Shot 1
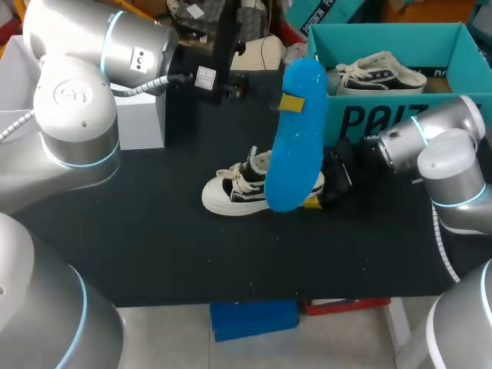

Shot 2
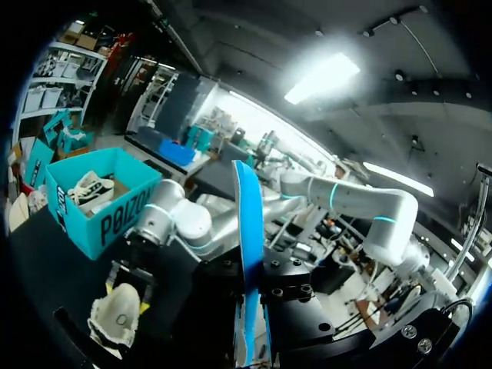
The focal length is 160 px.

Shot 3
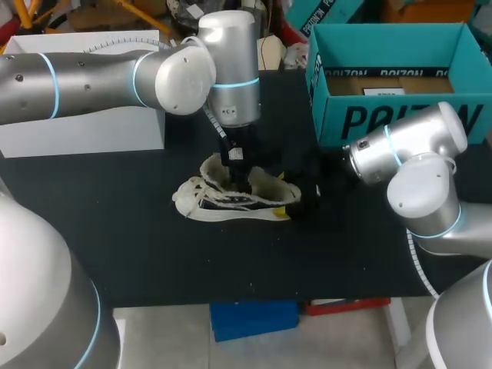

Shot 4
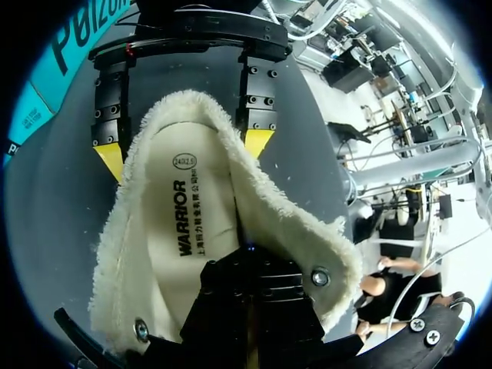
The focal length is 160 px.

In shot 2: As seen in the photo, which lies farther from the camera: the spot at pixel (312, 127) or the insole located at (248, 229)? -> the spot at pixel (312, 127)
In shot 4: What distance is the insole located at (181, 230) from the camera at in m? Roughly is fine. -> about 0.1 m
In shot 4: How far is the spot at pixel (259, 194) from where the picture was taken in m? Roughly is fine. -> about 0.1 m
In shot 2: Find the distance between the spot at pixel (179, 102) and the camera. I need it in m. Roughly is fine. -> about 1.5 m
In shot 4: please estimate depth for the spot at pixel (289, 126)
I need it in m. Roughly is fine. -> about 0.2 m
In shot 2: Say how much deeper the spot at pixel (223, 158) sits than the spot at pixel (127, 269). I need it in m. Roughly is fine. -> about 1.9 m
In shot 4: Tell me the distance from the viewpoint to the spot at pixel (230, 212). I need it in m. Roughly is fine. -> about 0.1 m
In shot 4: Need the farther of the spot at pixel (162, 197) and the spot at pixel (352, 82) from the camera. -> the spot at pixel (352, 82)
